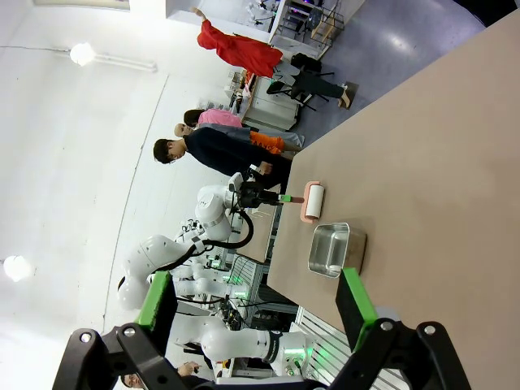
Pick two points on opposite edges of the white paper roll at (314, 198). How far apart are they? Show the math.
Physical size ~ 10.8 cm
Edge pixels: (312, 219), (317, 184)
Apparent size = sqrt((317 - 312)**2 + (219 - 184)**2) = 35 px
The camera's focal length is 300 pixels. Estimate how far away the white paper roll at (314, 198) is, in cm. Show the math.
Depth = focal length * physical size / apparent size = 300 * 10.8 / 35 = 92.6 cm
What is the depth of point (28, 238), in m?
4.19
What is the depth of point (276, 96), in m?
4.04
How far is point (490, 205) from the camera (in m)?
0.34
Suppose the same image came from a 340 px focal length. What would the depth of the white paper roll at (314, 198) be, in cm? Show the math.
Depth = focal length * physical size / apparent size = 340 * 10.8 / 35 = 104.9 cm
